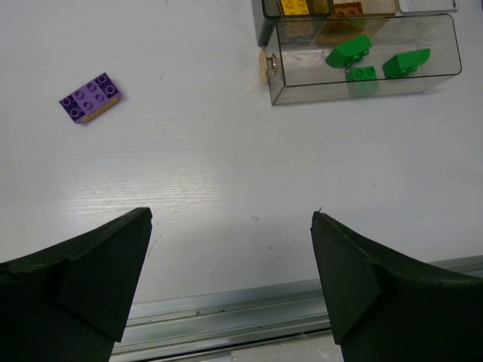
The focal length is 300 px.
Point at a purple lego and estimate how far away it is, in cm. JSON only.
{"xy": [84, 105], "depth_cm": 33.8}
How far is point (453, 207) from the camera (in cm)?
39.6
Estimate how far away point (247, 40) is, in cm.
38.9
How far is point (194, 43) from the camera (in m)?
0.381
